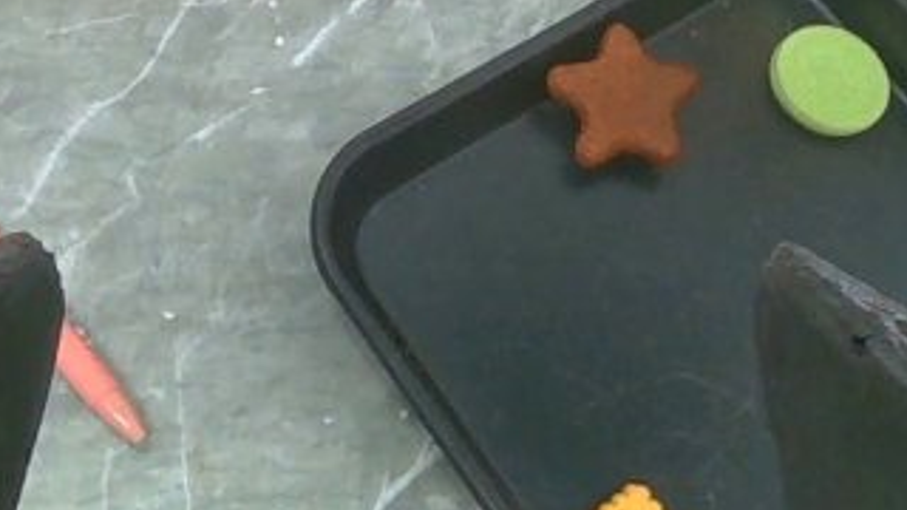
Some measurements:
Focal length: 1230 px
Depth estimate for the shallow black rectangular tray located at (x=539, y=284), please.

I'd estimate 0.402 meters.

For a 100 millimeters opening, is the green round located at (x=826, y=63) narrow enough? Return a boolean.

True

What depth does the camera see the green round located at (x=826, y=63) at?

Roughly 0.449 meters.

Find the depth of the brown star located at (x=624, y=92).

Its depth is about 0.419 meters.

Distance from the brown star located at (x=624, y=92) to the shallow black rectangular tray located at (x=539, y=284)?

Around 0.072 meters.

